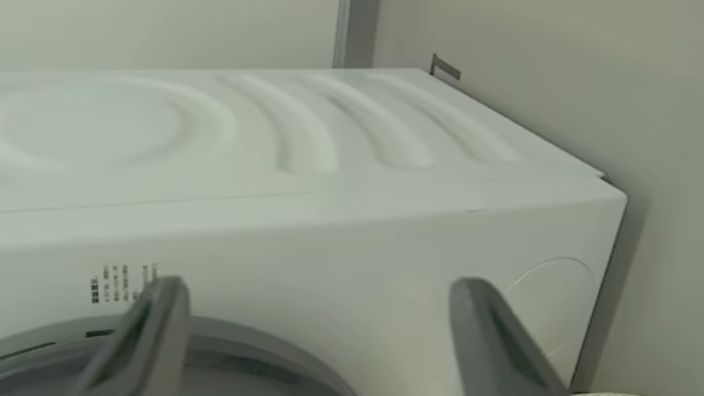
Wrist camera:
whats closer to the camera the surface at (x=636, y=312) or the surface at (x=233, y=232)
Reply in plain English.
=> The surface at (x=233, y=232), it seems.
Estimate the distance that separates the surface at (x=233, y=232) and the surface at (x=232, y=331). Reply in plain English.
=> About 7.2 centimetres, straight-line.
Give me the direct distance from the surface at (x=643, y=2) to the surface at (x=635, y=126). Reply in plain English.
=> About 10.1 centimetres.
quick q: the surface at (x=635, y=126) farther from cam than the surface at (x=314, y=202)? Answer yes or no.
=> yes
